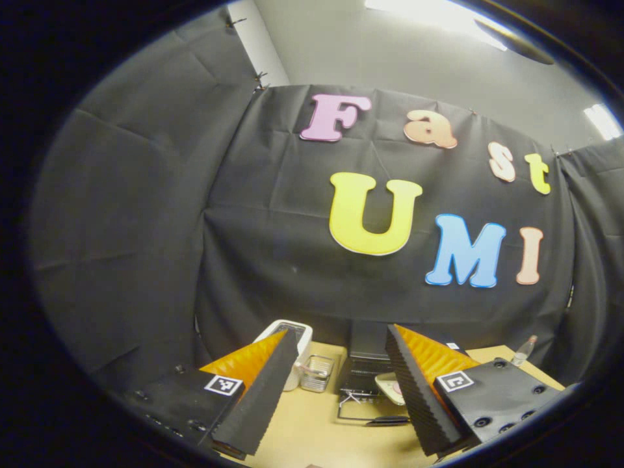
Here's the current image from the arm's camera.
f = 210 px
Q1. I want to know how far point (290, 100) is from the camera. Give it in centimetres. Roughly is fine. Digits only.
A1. 86

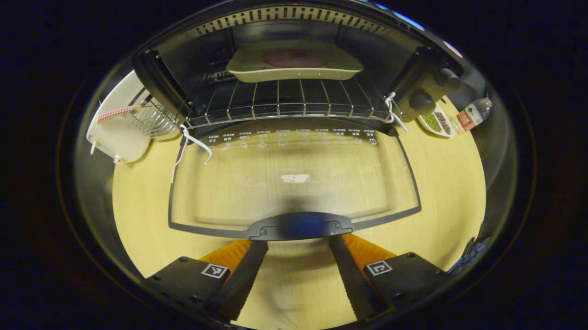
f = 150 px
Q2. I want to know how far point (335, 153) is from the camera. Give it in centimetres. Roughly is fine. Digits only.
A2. 18

